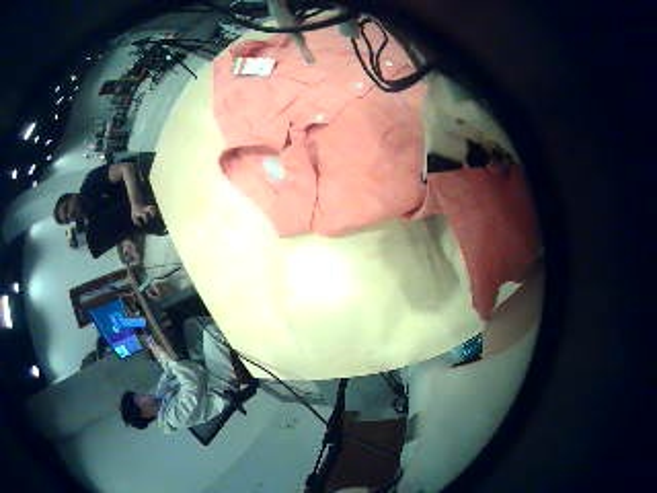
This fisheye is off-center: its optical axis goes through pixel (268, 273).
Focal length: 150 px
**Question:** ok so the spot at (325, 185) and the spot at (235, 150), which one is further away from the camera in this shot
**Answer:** the spot at (235, 150)

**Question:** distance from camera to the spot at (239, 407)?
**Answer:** about 81.7 cm

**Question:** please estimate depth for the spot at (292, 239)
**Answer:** about 20.7 cm

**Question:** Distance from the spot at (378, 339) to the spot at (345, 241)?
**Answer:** about 14.8 cm

